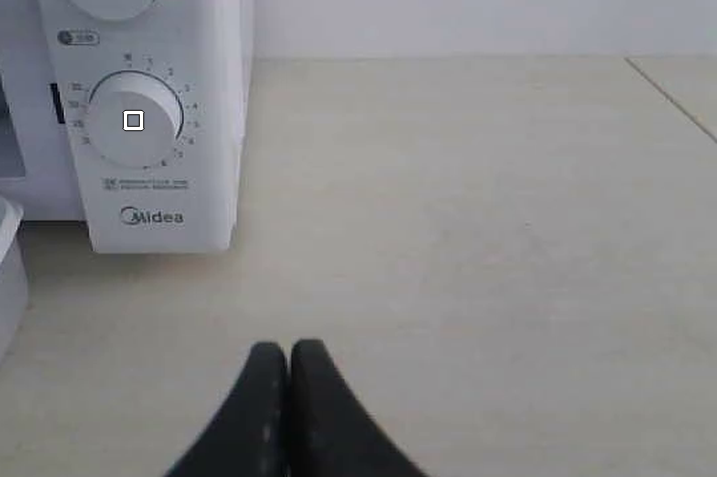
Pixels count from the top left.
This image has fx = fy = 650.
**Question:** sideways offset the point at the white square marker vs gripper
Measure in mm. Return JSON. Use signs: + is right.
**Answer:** {"right_mm": -72}

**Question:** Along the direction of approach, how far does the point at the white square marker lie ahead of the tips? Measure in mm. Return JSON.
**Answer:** {"value_mm": 214}

